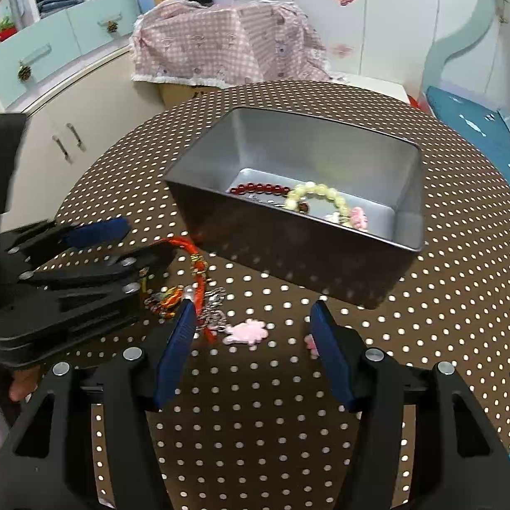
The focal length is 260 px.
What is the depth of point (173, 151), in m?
0.28
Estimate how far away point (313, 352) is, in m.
0.14
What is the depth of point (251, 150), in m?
0.21
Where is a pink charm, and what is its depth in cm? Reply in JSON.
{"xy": [251, 333], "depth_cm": 14.3}
